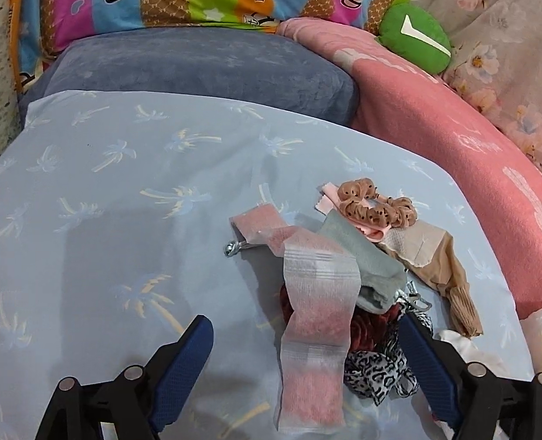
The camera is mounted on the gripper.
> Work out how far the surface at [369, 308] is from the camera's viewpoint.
It's 133 mm away.
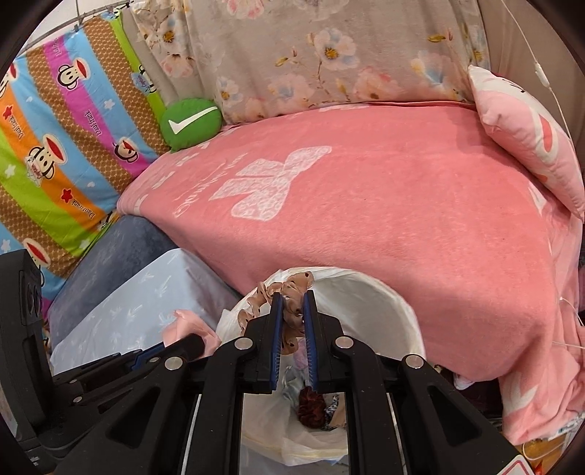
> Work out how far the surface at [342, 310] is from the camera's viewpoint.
It's 341 mm away.
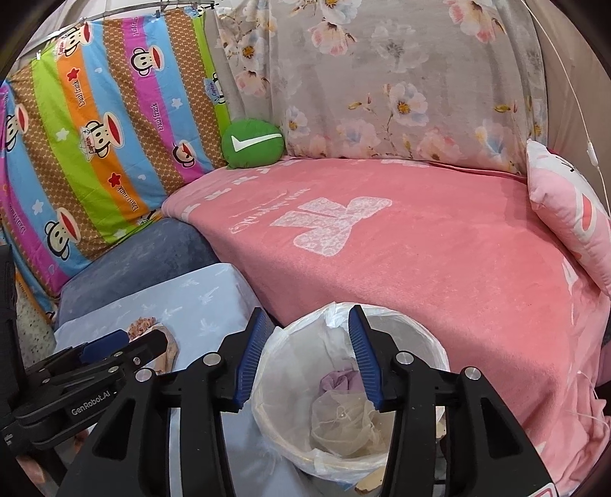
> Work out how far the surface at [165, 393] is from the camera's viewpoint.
It's 64 mm away.
